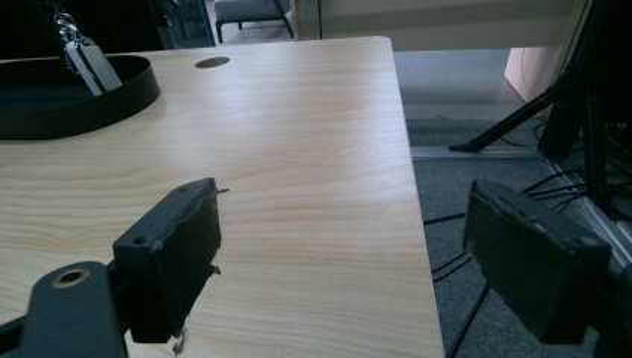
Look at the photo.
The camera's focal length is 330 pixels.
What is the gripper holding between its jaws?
Nothing

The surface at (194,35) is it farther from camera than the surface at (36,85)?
Yes.

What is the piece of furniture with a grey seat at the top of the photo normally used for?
It is a chair, used for sitting on.

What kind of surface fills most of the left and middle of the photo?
A light wood-grain tabletop

